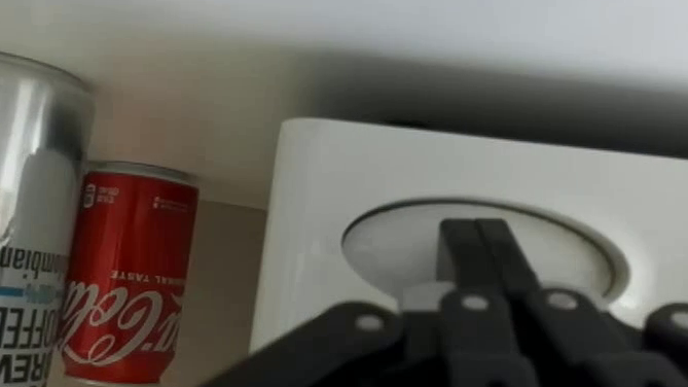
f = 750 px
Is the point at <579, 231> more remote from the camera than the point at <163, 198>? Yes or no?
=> No.
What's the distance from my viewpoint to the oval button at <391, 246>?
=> Approx. 18.6 cm.
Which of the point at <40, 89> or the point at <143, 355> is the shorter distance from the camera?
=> The point at <40, 89>.
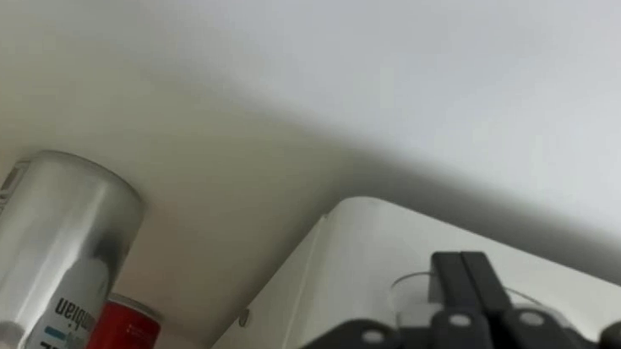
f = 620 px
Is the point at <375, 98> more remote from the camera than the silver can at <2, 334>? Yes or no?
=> No.
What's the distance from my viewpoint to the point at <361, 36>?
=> Approx. 15.2 cm.
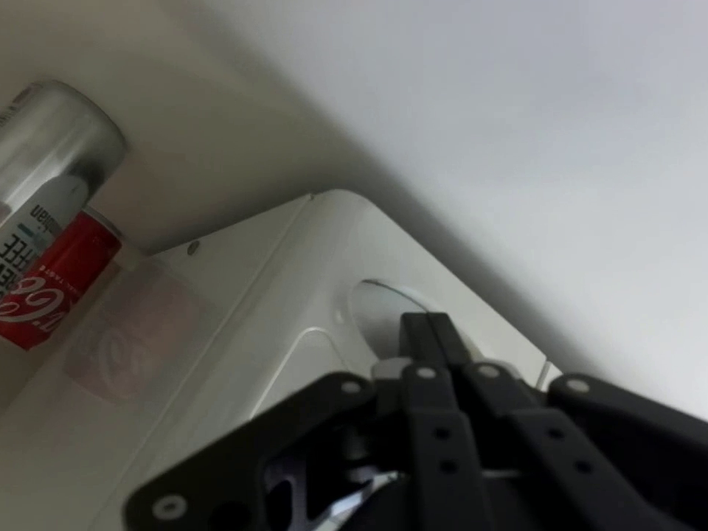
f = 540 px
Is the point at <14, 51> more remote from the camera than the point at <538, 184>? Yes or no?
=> Yes.
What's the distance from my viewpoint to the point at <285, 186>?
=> Approx. 23.6 cm.
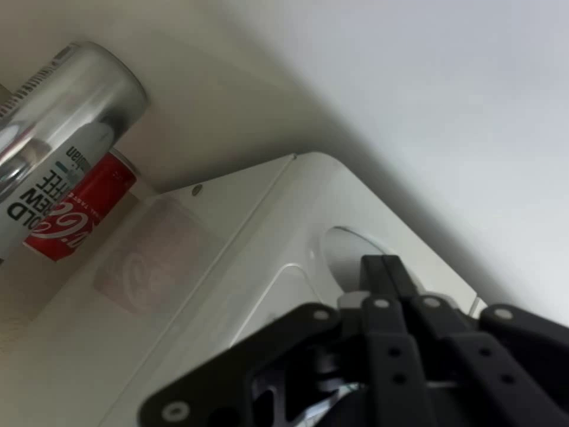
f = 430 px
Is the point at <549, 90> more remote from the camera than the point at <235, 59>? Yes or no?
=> No.
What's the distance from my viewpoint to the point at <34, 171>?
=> Approx. 23.4 cm.
